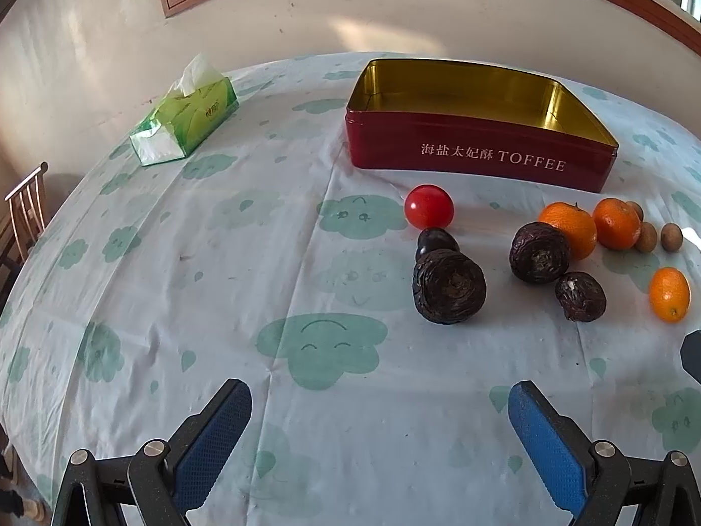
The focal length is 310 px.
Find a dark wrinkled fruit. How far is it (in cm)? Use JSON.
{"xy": [449, 285], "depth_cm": 14.7}
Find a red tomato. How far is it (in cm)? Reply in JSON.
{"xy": [429, 206], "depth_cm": 18.1}
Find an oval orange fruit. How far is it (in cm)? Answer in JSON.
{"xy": [575, 222], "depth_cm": 15.6}
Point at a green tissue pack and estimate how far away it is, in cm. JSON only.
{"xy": [202, 99], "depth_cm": 28.7}
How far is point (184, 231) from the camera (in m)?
0.216
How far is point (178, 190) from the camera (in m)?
0.251
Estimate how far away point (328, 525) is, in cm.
10.9
